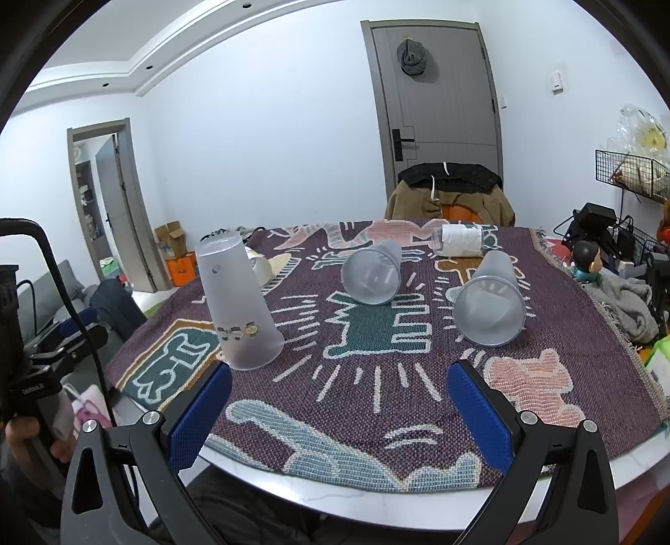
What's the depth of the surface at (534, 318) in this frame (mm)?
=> Around 282 mm.
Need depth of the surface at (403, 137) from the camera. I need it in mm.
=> Somewhere near 1545 mm.
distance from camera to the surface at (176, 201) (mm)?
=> Depth: 2210 mm.
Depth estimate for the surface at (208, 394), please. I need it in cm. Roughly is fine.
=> Approximately 8 cm.
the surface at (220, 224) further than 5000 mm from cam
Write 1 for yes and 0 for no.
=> 0
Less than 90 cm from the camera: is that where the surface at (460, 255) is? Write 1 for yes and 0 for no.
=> 1
